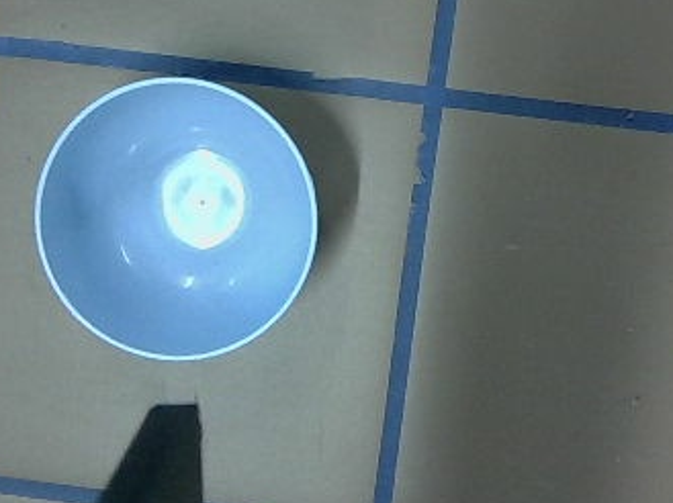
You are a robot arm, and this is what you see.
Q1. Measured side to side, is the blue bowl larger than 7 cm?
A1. yes

